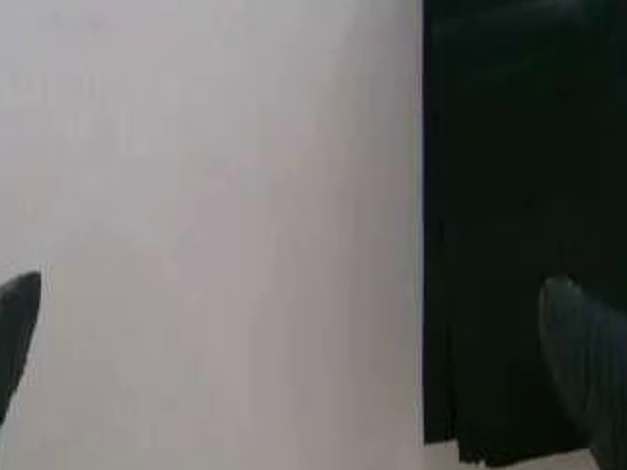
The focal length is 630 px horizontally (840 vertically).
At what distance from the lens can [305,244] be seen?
50.7 centimetres

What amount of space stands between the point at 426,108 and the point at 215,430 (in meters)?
0.271

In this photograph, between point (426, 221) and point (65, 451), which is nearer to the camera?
point (426, 221)

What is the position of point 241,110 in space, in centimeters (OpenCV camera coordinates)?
(-5.5, -7.0, 48.0)

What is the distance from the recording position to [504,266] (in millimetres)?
446

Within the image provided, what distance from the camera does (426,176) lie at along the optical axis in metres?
0.432

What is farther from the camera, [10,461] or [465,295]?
[10,461]

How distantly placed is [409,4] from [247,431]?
0.946ft

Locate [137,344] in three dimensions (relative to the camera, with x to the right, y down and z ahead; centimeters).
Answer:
(-14.7, 6.9, 51.8)

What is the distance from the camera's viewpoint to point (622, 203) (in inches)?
17.36

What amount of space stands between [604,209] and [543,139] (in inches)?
2.24

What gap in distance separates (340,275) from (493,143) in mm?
145

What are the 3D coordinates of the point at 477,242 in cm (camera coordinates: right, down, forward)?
(10.9, 0.5, 44.1)

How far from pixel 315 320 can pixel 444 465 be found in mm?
153

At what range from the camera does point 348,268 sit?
513 millimetres

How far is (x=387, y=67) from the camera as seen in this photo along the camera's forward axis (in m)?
0.480

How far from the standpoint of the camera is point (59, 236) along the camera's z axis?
0.493m

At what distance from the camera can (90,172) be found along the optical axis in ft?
1.586

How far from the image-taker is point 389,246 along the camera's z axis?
51.1cm

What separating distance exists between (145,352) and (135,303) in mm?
34

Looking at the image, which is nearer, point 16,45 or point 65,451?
point 16,45
